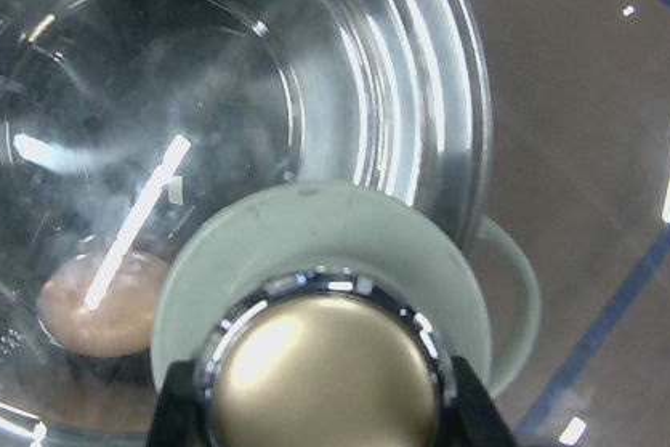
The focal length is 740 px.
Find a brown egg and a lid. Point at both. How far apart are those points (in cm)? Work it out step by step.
Brown egg: at (101, 322), depth: about 24.6 cm
Lid: at (226, 13), depth: about 25.7 cm
Difference across the image: about 11.2 cm
Depth difference = 25.7 - 24.6 = 1.1 cm
Distance = sqrt(difference across the image^2 + depth difference^2) = sqrt(11.2^2 + 1.1^2) = 11.3 cm
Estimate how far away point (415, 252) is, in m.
0.159
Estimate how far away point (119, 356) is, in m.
0.250
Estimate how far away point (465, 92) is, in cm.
24.5
